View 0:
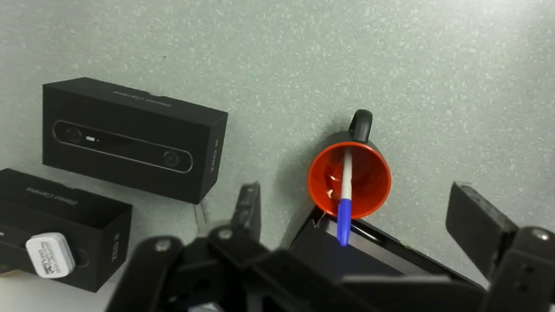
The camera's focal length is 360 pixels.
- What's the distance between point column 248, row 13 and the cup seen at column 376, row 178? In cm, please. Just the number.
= 25.0
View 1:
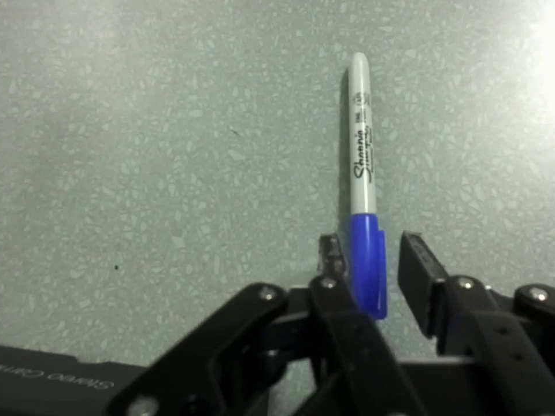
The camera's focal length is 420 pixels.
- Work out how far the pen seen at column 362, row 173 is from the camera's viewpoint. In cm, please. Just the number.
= 20.2
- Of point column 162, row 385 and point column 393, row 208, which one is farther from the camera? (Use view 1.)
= point column 393, row 208
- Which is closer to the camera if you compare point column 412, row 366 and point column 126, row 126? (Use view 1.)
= point column 412, row 366
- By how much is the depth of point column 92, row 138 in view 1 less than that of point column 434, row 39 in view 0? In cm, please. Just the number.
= 14.7
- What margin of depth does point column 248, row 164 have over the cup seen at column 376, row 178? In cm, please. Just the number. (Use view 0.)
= 7.0
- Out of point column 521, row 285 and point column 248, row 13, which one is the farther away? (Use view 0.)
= point column 248, row 13
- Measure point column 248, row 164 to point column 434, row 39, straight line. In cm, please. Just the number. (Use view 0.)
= 27.8
